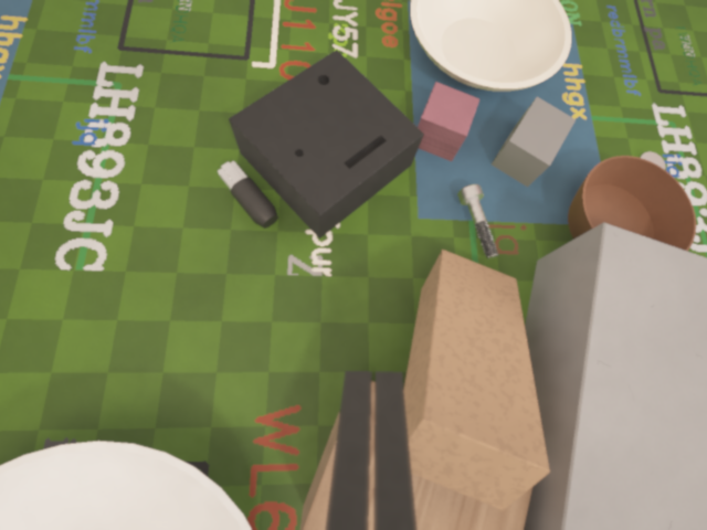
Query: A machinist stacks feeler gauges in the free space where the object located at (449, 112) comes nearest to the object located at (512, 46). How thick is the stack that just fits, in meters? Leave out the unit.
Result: 0.01
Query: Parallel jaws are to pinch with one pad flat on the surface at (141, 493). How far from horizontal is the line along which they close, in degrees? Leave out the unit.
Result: 52
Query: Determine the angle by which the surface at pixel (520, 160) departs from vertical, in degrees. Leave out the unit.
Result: 0
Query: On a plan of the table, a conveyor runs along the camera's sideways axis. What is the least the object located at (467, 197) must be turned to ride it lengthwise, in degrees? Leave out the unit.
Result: 76
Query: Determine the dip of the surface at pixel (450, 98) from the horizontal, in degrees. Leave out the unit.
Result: 0
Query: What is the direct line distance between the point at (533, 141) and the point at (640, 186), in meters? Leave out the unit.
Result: 0.09
